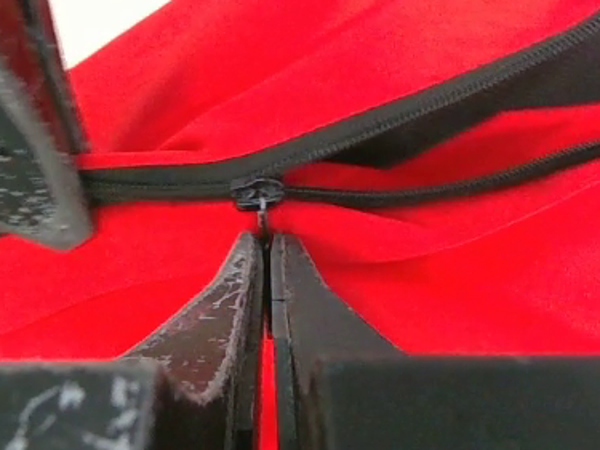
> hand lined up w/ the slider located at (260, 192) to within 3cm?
yep
